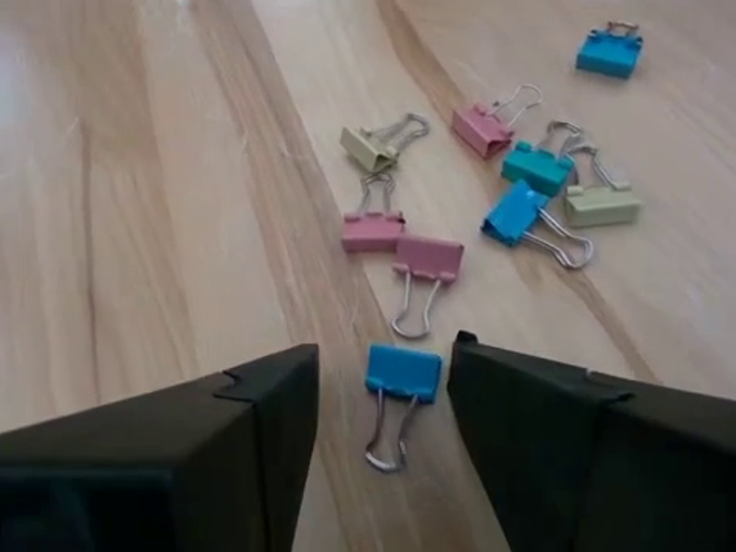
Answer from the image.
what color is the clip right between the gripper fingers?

Blue

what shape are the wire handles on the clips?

Narrow loops with rounded ends

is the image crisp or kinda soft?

It's a bit soft, with fine detail slightly blurred.

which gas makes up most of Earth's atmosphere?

Nitrogen

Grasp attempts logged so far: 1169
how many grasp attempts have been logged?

1169 grasp attempts have been logged so far.

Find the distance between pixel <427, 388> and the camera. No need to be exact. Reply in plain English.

0.11 m, roughly.

